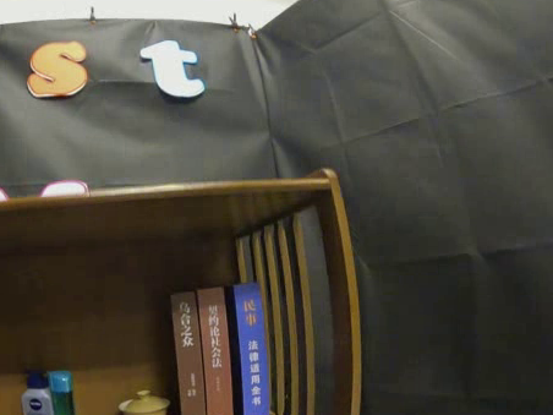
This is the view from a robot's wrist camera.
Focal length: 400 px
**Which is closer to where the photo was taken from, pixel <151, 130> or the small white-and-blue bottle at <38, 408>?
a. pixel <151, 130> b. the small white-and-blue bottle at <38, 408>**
b

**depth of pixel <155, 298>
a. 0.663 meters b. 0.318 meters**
a

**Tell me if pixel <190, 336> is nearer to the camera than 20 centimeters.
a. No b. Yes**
a

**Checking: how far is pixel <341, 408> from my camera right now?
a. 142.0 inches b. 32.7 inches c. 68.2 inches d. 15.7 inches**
d

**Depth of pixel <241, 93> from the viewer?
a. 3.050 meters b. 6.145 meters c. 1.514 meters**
c

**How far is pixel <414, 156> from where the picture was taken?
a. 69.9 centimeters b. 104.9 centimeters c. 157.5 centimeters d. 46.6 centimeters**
b

